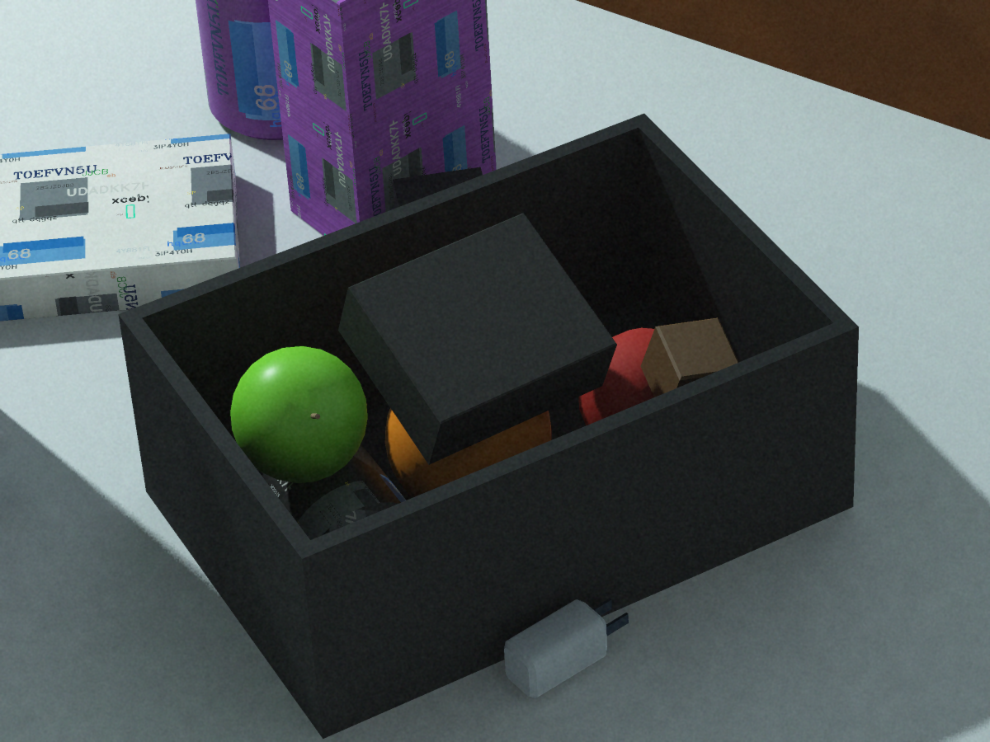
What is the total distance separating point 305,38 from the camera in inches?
71.89

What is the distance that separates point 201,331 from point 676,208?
0.26 meters

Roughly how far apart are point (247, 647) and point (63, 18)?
55.0 centimetres

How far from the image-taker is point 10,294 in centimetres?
186.4

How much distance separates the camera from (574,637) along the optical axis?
1.64 m

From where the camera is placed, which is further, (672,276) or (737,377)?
(672,276)

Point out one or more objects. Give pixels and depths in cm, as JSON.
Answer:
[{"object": "box", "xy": [476, 337], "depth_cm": 165.8}]

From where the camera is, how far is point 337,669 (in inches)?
63.47

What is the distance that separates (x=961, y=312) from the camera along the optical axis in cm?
184.6

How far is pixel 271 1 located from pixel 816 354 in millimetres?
378

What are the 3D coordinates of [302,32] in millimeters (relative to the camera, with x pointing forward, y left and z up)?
(1826, 102, 179)

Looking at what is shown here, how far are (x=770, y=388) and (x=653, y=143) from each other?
0.595 feet

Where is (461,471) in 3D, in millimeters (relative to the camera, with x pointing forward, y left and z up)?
(1688, 16, -49)

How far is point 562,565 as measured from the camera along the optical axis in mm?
1650

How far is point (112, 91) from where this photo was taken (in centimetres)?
202.8

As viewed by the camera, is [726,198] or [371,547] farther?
[726,198]

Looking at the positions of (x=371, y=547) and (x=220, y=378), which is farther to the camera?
(x=220, y=378)

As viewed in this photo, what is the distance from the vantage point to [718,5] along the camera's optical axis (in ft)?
6.97
